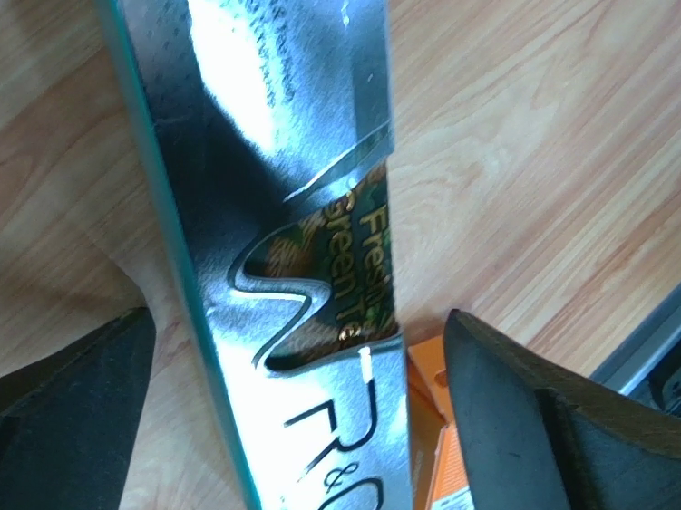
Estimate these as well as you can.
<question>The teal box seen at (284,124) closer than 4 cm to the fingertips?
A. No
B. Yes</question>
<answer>A</answer>
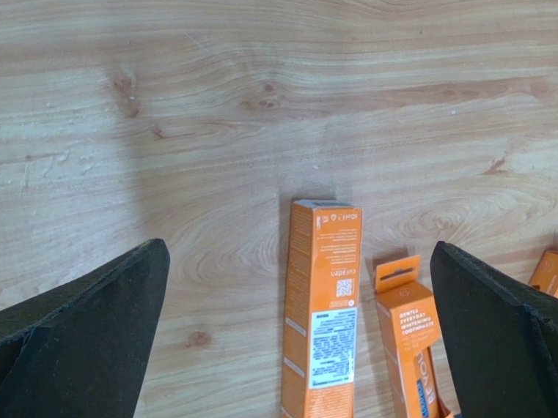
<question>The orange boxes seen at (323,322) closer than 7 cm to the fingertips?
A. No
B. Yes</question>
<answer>A</answer>
